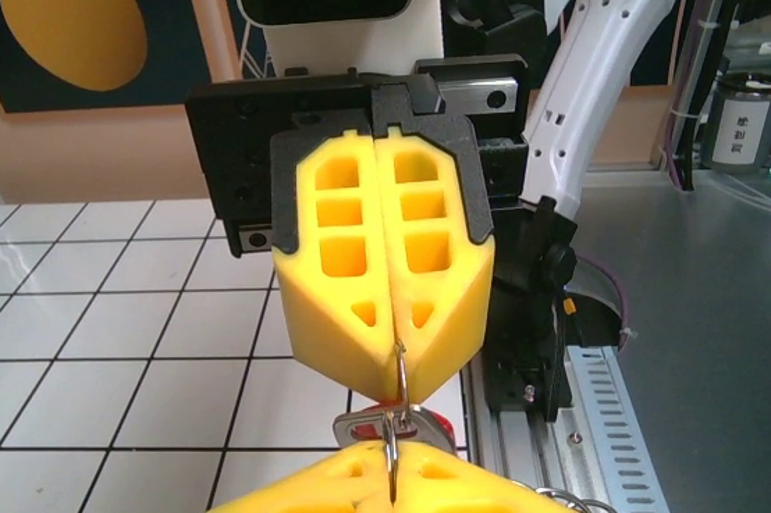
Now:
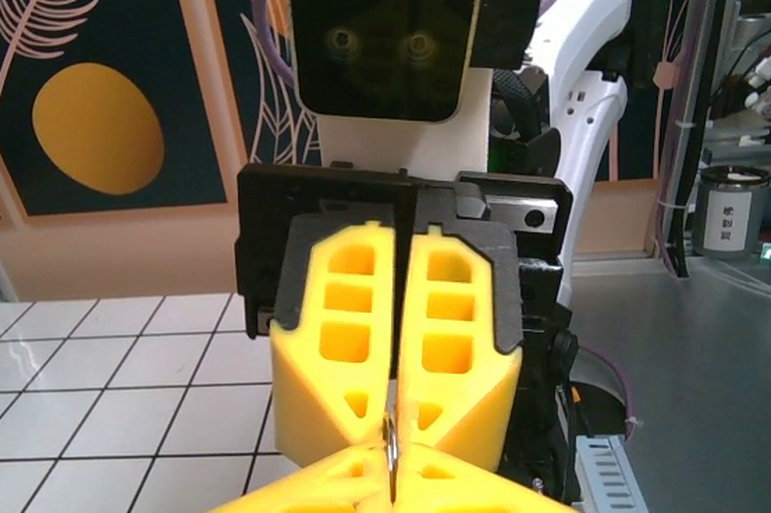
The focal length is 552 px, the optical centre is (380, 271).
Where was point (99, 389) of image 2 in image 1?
[91, 293]
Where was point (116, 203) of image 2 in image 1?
[99, 101]
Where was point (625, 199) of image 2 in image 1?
[636, 107]
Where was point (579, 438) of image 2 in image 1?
[572, 348]
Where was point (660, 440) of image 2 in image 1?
[653, 350]
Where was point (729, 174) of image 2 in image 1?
[748, 82]
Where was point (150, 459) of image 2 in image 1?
[146, 361]
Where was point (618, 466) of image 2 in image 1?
[610, 375]
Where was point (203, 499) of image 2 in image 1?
[200, 400]
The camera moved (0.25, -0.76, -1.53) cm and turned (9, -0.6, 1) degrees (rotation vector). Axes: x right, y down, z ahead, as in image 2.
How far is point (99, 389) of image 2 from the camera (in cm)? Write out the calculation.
Same point in image 1: (91, 293)
Lens distortion: small
With the camera's turn undone = (91, 293) rotated by (-9, 0.6, -1) degrees = (94, 386)
Parallax in x = 94 - 99 = -5 px, too small to triangulate
Estimated depth ≈ 62.6 cm
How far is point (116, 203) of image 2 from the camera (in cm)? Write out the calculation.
Same point in image 1: (99, 101)
Lens distortion: small
With the camera's turn undone = (99, 101) rotated by (-9, 0.6, -1) degrees = (114, 198)
Parallax in y = 198 - 203 = -5 px, too small to triangulate
Estimated depth ≈ 79.6 cm
